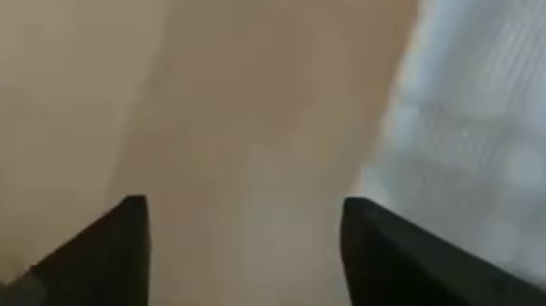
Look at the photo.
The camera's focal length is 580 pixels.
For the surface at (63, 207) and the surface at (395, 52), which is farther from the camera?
surface at (63, 207)
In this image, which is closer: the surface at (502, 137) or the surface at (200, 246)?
surface at (502, 137)
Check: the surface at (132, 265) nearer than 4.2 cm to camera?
no
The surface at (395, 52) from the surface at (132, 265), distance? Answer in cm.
9.6
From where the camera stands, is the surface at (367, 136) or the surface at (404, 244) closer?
surface at (404, 244)
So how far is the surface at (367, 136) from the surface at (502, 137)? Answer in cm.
3.4
